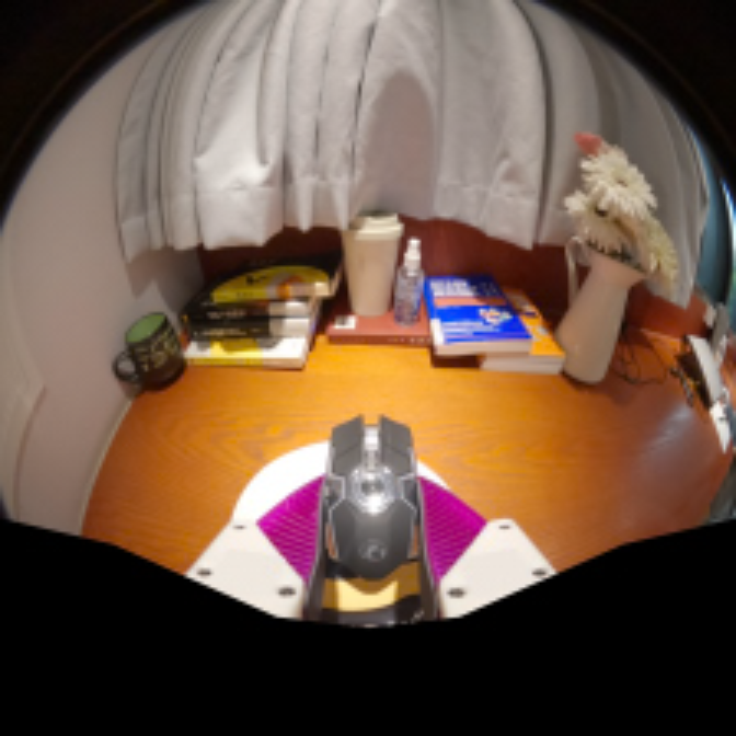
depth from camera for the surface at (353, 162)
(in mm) Roughly 280 millimeters
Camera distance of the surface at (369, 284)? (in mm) Roughly 430 millimeters
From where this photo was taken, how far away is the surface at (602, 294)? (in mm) Roughly 315 millimeters
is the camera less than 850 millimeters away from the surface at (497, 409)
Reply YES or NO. YES
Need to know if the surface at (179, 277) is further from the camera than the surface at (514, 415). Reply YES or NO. YES
